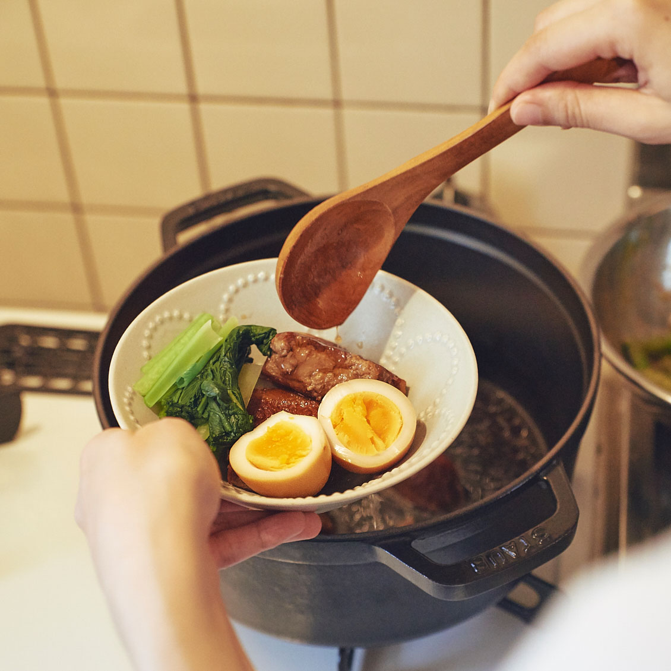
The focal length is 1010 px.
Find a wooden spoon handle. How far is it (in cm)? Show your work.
Location: (460, 151)
Endpoints: (347, 197), (617, 58)
Apparent span = sqrt((617 - 347)^2 + (197 - 58)^2) = 304 px
Real span: about 14.5 cm
Distance = focal length * real span / apparent span = 1010 * 14.5 / 304 = 48.2 cm
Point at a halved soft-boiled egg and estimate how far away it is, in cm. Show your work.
Location: (283, 456)
Endpoints: (230, 462), (330, 452)
Apparent span = sqrt((330 - 230)^2 + (462 - 452)^2) = 100 px
Real span: about 4.7 cm
Distance = focal length * real span / apparent span = 1010 * 4.7 / 100 = 47.5 cm
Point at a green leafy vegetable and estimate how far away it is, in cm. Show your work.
Location: (220, 391)
Endpoints: (199, 429), (250, 325)
Apparent span = sqrt((250 - 199)^2 + (429 - 325)^2) = 116 px
Real span: about 5.7 cm
Distance = focal length * real span / apparent span = 1010 * 5.7 / 116 = 49.6 cm
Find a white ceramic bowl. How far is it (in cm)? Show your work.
Location: (366, 334)
Endpoints: (124, 334), (476, 385)
Apparent span = sqrt((476 - 124)^2 + (385 - 334)^2) = 356 px
Real span: about 17.9 cm
Distance = focal length * real span / apparent span = 1010 * 17.9 / 356 = 50.8 cm
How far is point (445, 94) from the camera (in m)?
0.668
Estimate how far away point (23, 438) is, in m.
0.639
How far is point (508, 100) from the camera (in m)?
0.489
